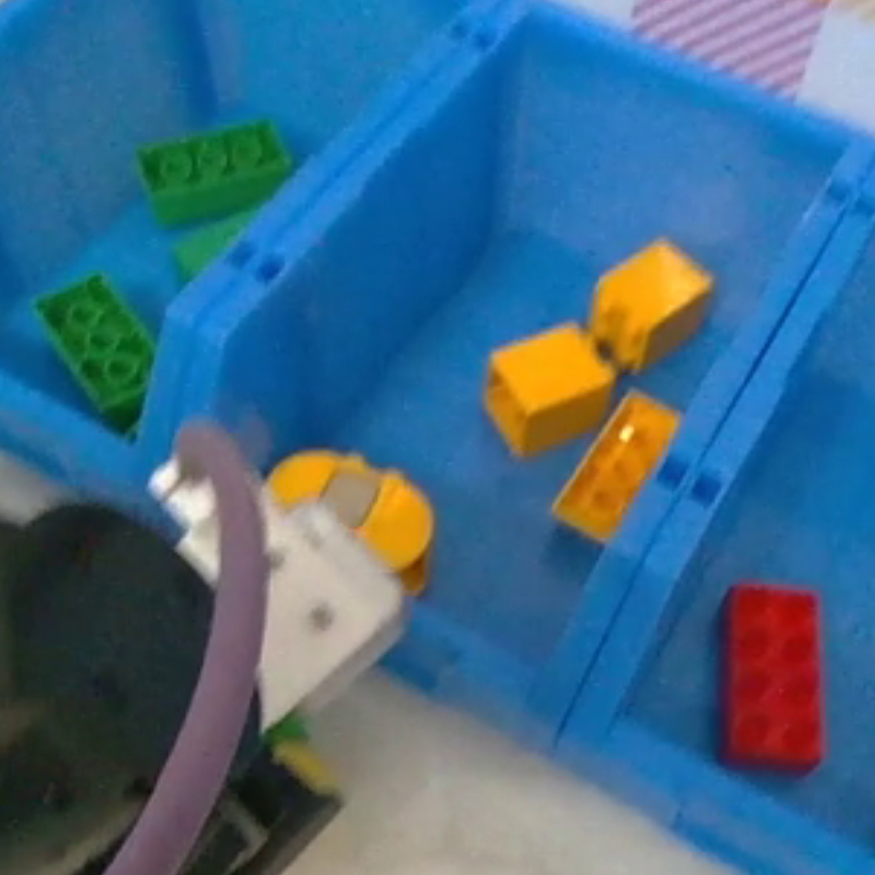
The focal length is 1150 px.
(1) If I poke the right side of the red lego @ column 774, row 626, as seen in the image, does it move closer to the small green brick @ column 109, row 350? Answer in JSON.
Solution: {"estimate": "yes"}
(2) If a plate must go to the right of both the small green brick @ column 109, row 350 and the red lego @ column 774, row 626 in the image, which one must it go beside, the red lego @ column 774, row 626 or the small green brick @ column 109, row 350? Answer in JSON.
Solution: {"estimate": "the red lego"}
